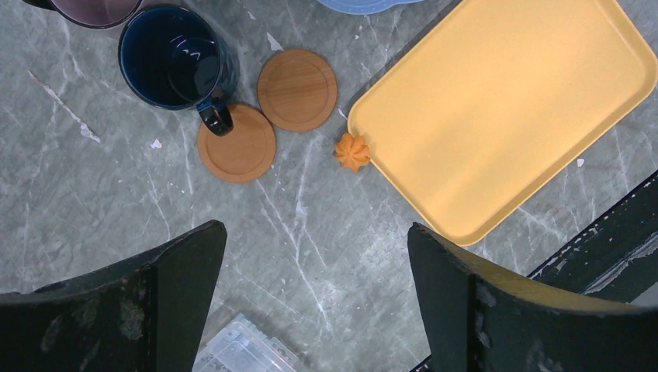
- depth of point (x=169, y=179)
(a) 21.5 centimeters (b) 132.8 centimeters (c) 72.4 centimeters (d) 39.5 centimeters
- (d)
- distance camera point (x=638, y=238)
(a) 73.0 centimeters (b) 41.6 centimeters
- (b)
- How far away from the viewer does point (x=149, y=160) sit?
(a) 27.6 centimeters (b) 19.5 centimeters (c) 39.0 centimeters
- (c)
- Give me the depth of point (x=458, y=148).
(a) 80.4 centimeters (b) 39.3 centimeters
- (b)
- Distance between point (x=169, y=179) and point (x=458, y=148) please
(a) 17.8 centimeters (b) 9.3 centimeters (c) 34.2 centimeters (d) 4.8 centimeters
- (c)
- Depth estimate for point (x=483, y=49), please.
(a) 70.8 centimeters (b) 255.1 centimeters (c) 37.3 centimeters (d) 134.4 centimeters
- (c)
